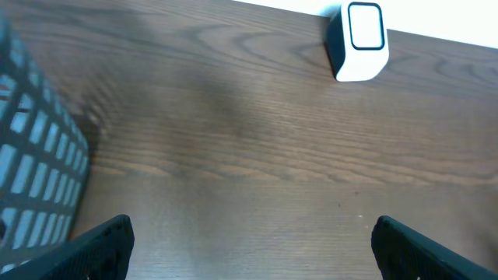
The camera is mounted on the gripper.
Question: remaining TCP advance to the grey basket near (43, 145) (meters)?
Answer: around 0.101 m

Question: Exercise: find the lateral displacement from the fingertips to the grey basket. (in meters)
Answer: left 0.160 m

